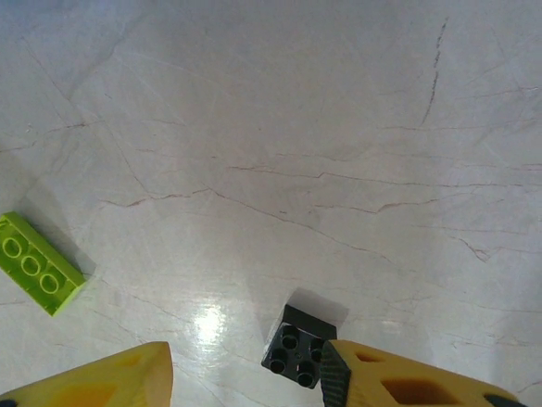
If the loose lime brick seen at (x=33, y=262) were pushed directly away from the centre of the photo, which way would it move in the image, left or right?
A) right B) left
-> B
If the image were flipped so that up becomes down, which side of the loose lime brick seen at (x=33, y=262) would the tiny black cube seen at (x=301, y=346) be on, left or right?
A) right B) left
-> A
